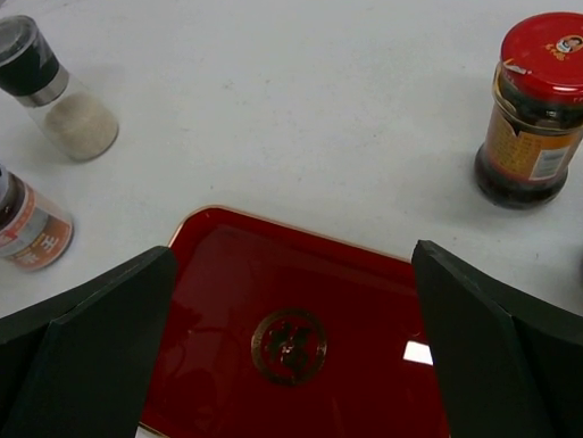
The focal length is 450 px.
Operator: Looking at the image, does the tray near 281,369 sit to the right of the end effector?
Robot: no
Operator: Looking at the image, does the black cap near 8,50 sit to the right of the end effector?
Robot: no
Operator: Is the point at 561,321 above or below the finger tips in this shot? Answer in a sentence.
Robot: In the shot, the point at 561,321 is below the finger tips.
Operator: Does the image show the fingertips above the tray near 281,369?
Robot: Yes.
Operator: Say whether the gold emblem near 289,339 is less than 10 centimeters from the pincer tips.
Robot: no
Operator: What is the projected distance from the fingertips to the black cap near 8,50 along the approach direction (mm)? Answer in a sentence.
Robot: Along where the gripper points, the separation between its tips and the black cap near 8,50 is 233 millimeters.
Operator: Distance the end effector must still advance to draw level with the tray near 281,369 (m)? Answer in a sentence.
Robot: The fingertips would draw level with the tray near 281,369 after a forward move of 0.028 meters.
